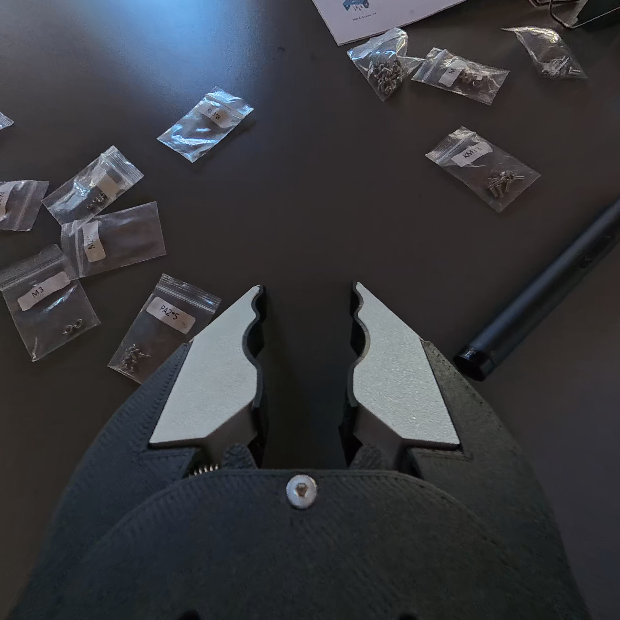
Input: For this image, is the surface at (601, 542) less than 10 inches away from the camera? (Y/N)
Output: Y.
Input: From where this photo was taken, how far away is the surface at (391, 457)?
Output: 2.6 inches.
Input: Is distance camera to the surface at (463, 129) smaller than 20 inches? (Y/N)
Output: Y.
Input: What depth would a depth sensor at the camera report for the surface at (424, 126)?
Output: 7.3 inches.
